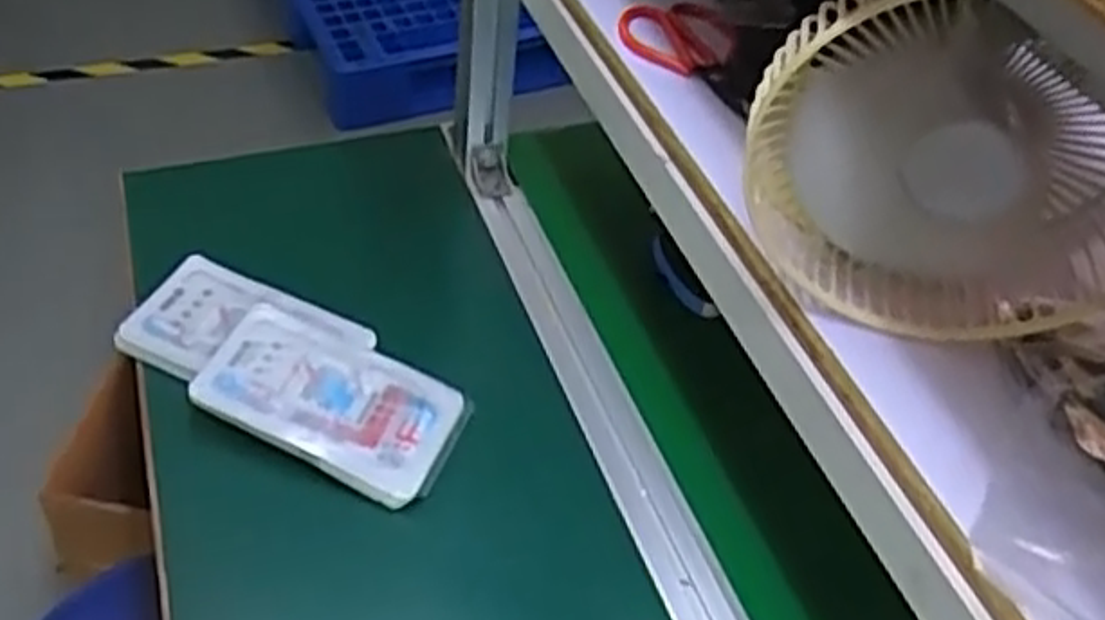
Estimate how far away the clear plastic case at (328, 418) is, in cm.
75.1
